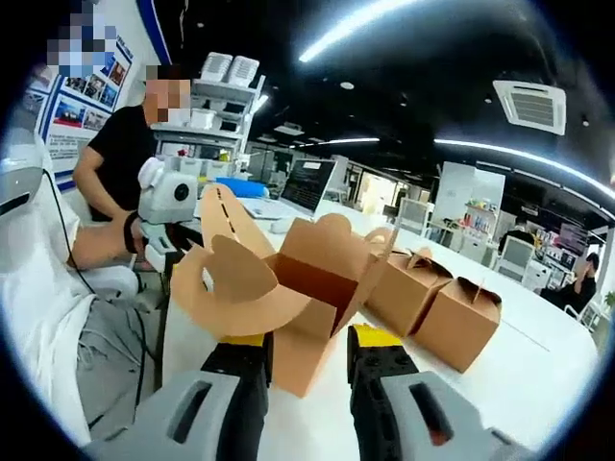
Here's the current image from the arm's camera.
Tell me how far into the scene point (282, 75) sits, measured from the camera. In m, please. 2.743 metres
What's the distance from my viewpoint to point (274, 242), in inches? 19.3 inches
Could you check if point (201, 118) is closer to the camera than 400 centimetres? yes
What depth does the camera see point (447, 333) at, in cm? 18.3 centimetres
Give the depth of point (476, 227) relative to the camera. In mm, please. 2747 millimetres
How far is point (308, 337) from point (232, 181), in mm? 1221 millimetres
